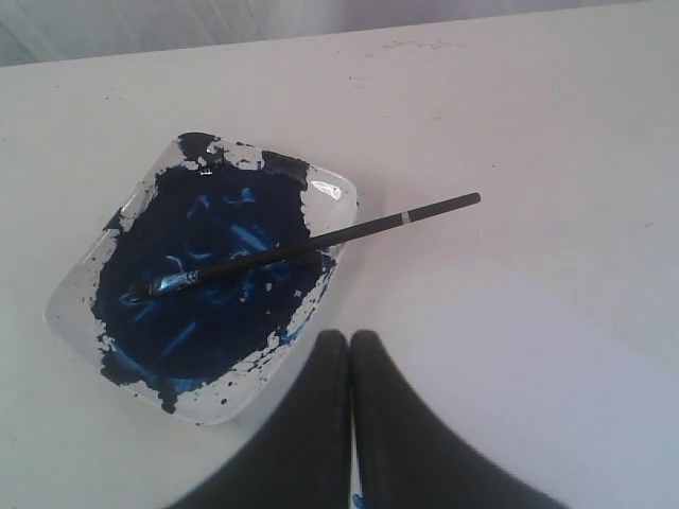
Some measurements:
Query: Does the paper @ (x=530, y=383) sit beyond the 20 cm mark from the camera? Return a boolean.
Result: true
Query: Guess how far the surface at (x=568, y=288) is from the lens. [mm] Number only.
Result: 379
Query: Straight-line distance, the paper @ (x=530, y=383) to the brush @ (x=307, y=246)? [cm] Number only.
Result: 19.7
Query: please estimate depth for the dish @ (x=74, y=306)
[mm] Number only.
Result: 474
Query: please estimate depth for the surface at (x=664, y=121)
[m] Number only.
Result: 0.434
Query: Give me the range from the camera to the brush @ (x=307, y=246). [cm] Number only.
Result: 43.4
